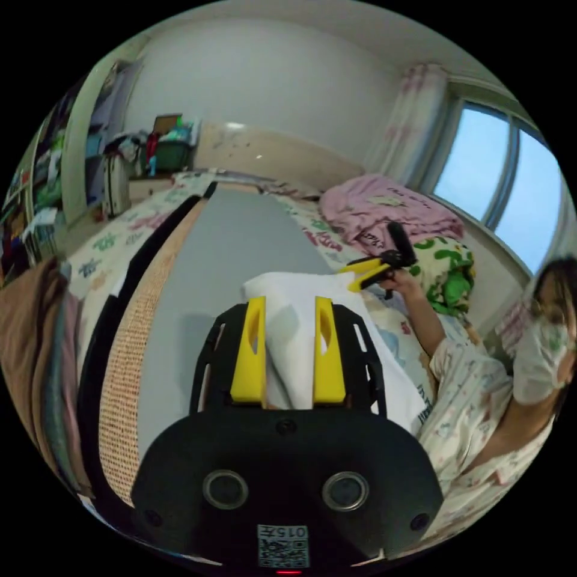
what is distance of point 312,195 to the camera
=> 1.81 metres
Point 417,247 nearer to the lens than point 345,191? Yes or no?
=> yes
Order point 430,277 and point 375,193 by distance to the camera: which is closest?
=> point 430,277
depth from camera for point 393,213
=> 0.99 metres
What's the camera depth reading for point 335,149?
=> 2.02 metres
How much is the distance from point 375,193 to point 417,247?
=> 0.72 metres
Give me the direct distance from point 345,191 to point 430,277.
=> 1.07 metres
